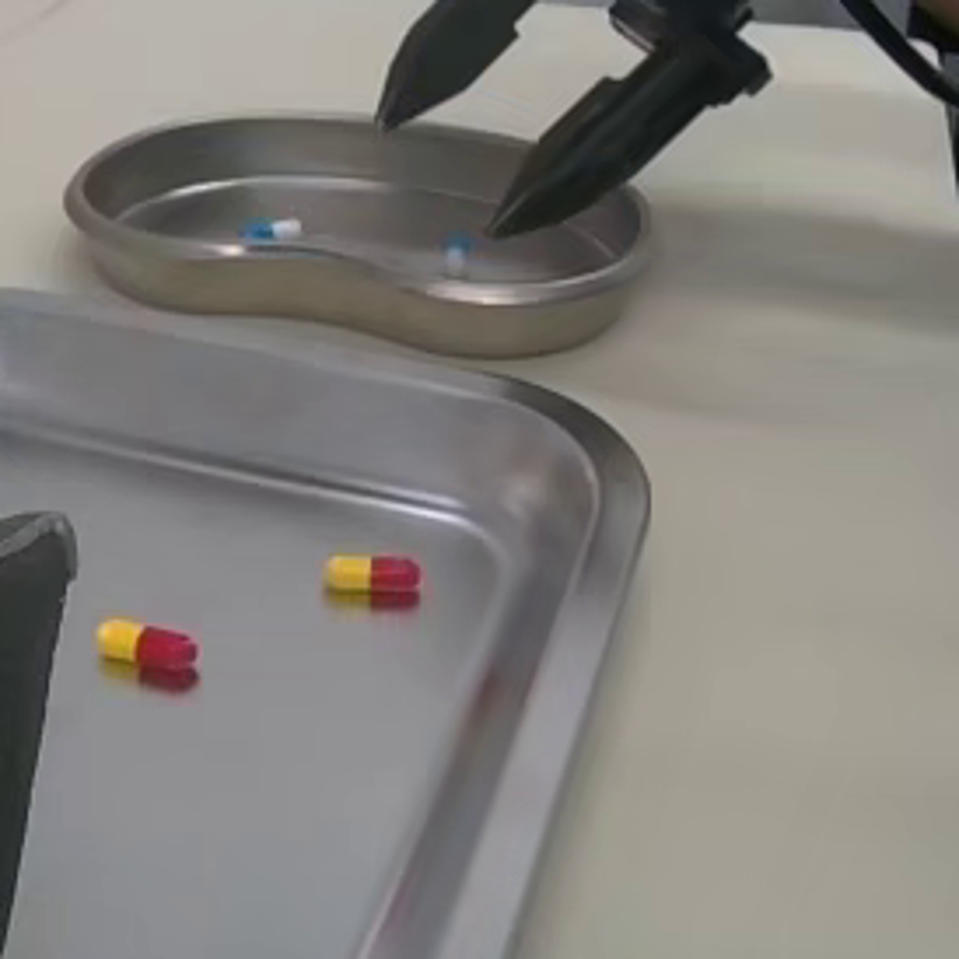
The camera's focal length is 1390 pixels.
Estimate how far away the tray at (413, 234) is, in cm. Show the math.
Actual span ~ 17.1 cm
Endpoints: (73, 178), (643, 273)
Span in the image = sqrt((643 - 73)**2 + (273 - 178)**2) = 578 px
Depth = focal length * actual span / span in the image = 1390 * 17.1 / 578 = 41.1 cm
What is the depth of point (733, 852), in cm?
24.1
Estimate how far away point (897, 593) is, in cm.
30.2
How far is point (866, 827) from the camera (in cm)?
24.7
